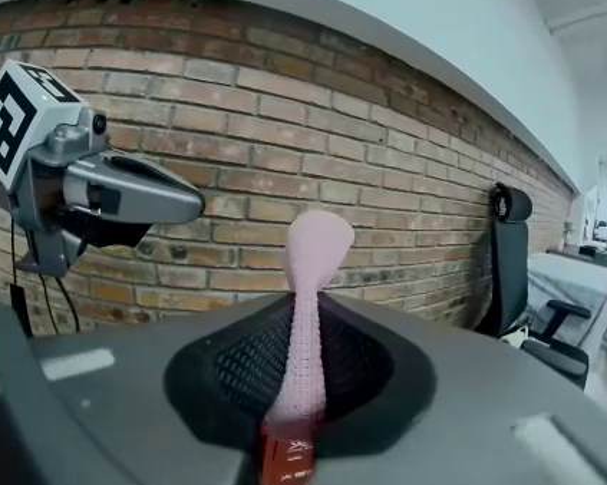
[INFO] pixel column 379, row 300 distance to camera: 69.6 centimeters.
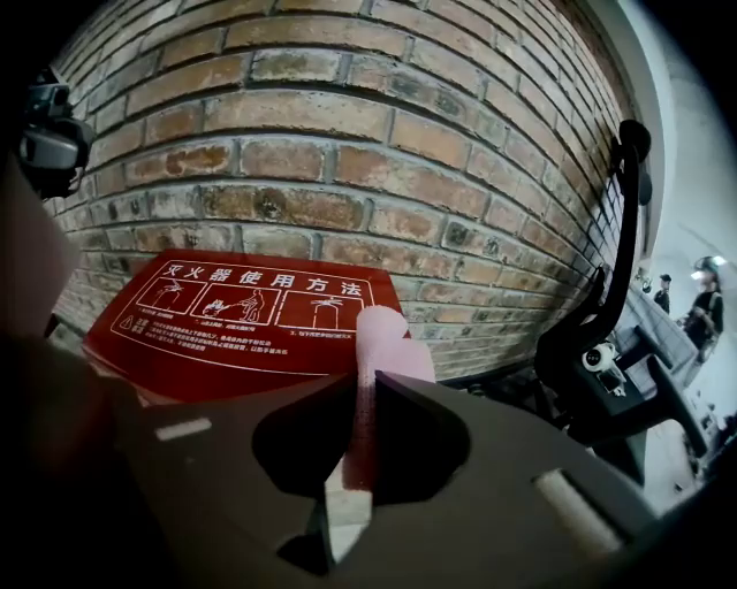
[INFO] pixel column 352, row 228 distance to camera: 23.8 centimeters.
